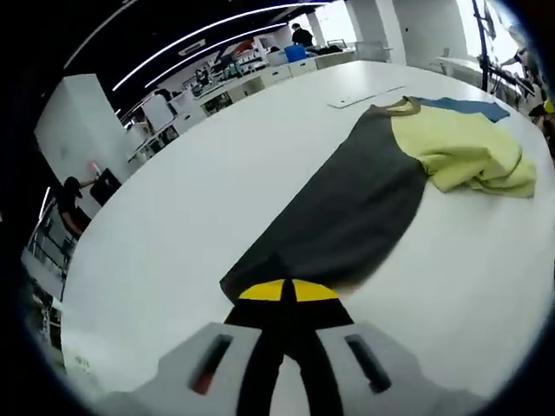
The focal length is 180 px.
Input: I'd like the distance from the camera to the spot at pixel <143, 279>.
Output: 20.5cm or so.
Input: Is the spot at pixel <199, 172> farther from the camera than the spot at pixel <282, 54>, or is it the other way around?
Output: The farther one is the spot at pixel <282, 54>.
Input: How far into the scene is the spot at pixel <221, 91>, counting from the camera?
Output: Depth: 187.7cm.
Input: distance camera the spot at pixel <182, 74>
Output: 394.9cm or so.
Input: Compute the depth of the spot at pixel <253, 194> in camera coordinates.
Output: 24.9cm, roughly.
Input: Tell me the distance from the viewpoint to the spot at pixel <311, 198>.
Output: The camera is 20.7cm from the spot at pixel <311, 198>.
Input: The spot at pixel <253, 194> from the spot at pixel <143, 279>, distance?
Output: Just about 22.9cm.
